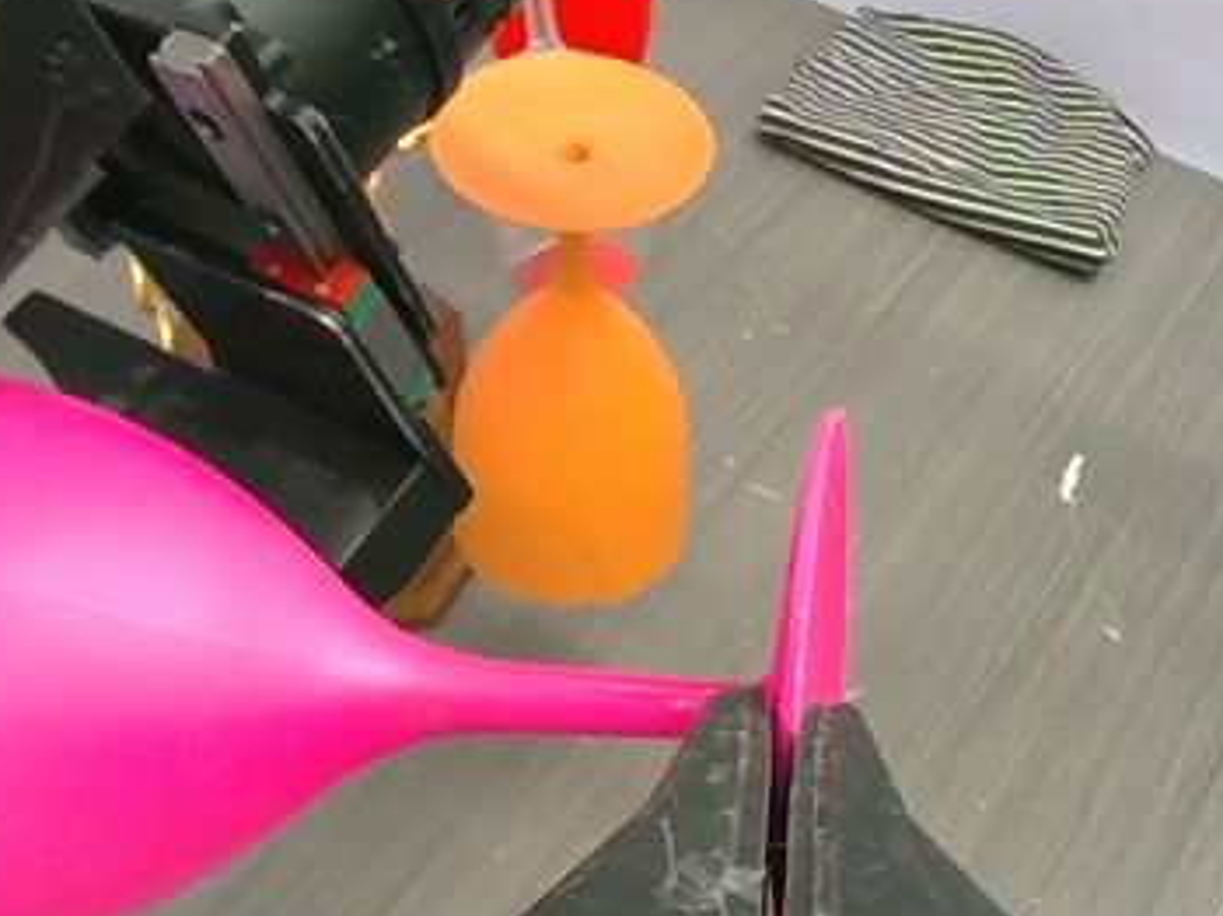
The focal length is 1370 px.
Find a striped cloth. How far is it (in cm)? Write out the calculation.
Position in the image: (948, 117)
Opposite edges: (811, 54), (1129, 198)
Apparent size = √((1129 − 811)² + (198 − 54)²) = 349 px
Real size ≈ 21.1 cm
Depth = focal length × real size / apparent size = 1370 × 21.1 / 349 = 82.8 cm
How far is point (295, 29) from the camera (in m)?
0.207
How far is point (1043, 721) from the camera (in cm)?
58.1
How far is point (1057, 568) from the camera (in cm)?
63.3
